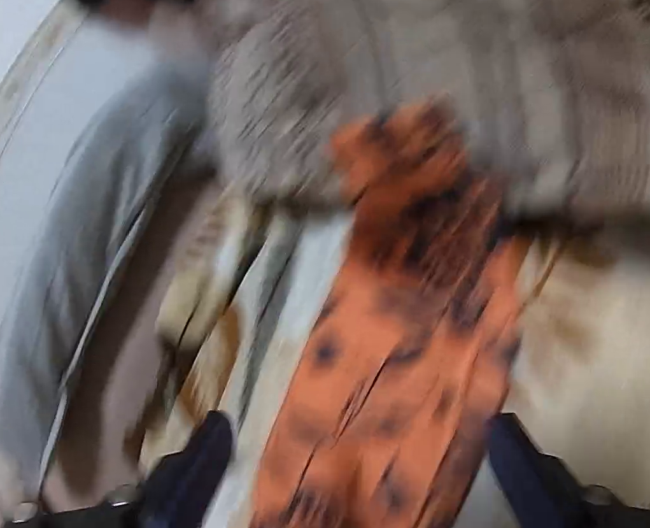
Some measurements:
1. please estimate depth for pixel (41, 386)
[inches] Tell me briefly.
The estimated depth of pixel (41, 386) from the camera is 15.8 in.
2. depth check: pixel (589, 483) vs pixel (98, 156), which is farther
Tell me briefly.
Of the pair pixel (589, 483) and pixel (98, 156), the one farther out is pixel (98, 156).
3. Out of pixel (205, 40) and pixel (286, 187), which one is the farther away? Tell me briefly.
Seen from the camera, of pixel (205, 40) and pixel (286, 187) the further one is pixel (205, 40).
